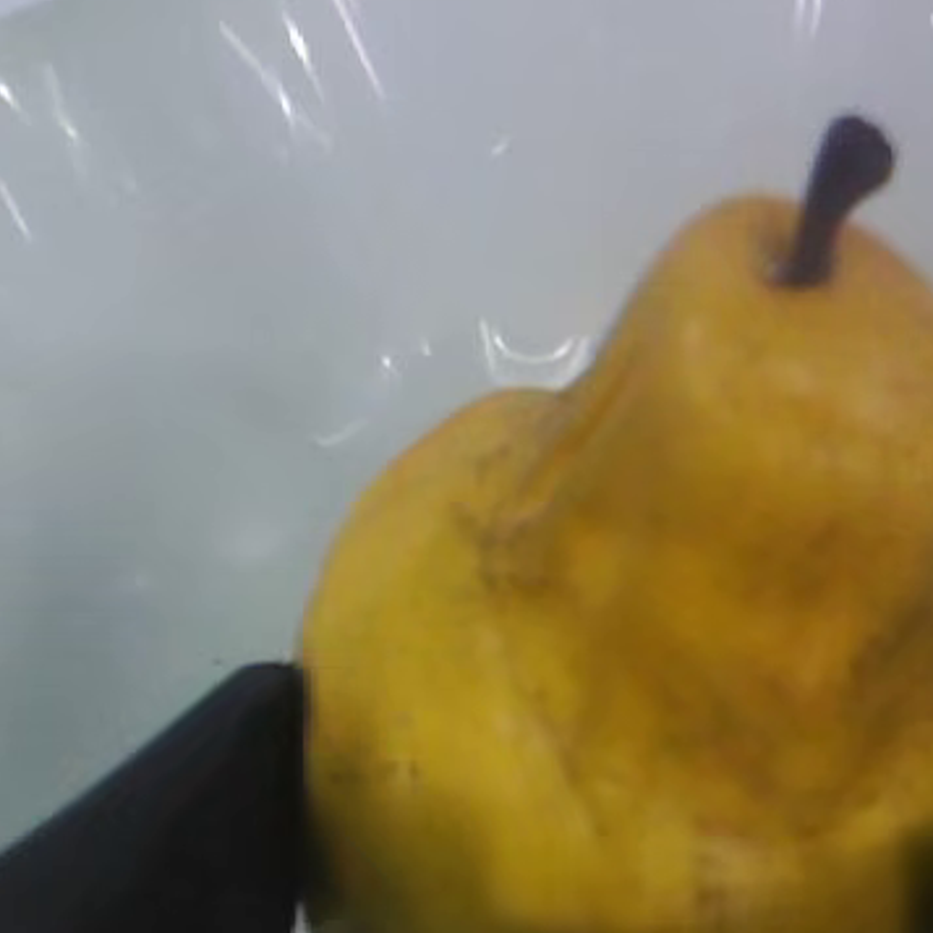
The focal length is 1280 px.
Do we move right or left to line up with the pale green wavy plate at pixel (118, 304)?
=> left
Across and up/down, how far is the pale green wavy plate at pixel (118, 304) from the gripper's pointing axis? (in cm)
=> left: 6.8 / up: 2.8
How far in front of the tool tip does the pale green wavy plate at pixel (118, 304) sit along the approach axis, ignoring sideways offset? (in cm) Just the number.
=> 5.5
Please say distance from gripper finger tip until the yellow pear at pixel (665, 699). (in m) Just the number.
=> 0.035
